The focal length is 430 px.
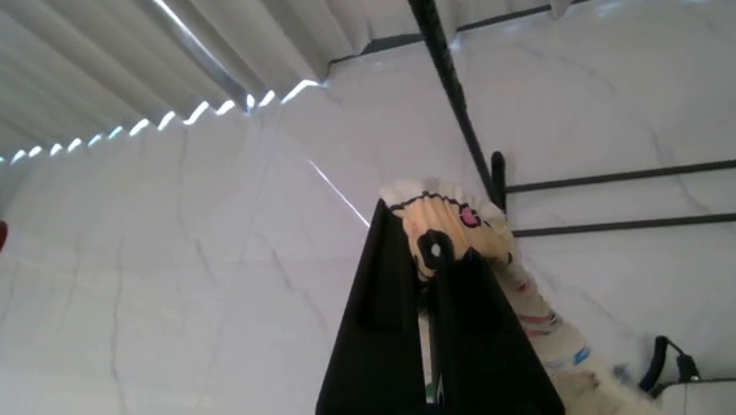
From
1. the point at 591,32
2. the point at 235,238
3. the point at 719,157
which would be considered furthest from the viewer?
the point at 235,238

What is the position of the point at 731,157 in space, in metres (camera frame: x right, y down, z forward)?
(0.900, -0.123, 1.021)

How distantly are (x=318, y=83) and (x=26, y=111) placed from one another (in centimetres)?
158.6

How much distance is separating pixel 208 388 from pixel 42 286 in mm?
1176

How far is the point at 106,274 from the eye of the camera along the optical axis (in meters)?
1.78

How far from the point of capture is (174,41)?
161.7cm

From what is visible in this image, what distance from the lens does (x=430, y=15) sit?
24.36 inches

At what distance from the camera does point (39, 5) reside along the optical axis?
5.189 ft

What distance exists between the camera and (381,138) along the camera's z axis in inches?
59.93

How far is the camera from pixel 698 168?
1.04 meters

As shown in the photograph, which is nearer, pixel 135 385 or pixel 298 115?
pixel 135 385

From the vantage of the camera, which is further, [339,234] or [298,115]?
[298,115]

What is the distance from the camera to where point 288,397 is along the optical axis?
1194 millimetres

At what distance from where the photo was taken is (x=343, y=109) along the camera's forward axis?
166.8 cm

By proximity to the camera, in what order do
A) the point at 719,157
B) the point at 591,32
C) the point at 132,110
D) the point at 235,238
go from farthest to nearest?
the point at 132,110, the point at 235,238, the point at 591,32, the point at 719,157

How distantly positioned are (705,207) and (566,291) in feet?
1.26

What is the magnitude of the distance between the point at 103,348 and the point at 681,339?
1.81m

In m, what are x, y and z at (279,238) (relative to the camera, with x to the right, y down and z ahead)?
(-0.310, 0.111, 1.496)

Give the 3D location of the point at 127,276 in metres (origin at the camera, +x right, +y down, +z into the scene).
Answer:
(-0.969, 0.280, 1.718)

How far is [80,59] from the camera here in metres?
1.81

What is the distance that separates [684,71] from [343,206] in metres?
1.09

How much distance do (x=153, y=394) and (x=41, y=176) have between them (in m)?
1.72

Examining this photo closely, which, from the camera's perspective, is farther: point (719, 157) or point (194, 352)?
point (194, 352)
